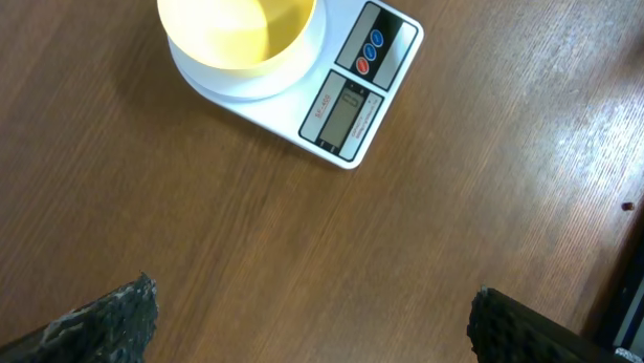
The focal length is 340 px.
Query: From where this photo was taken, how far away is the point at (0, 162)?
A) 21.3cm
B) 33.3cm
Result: B
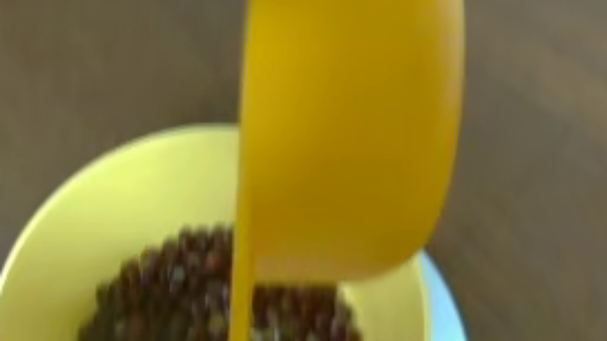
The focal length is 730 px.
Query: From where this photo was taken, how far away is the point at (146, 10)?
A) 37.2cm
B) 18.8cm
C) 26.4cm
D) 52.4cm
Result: A
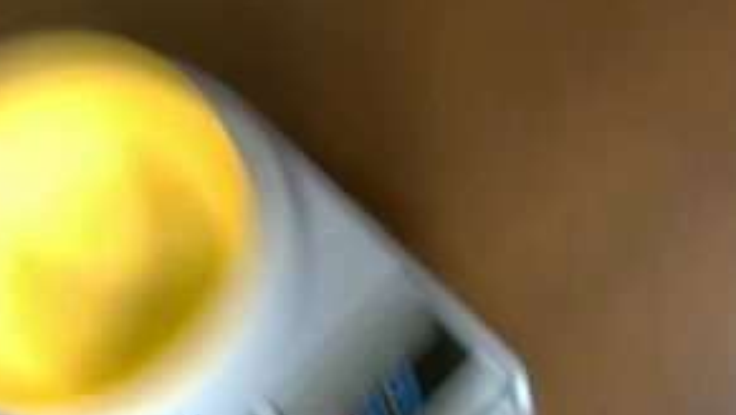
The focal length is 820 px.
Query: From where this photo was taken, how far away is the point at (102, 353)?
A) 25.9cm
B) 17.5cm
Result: A
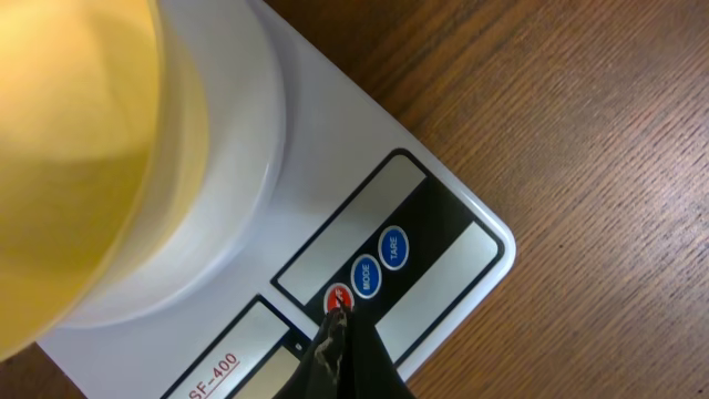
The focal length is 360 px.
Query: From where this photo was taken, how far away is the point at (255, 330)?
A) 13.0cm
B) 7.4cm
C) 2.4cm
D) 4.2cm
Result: A
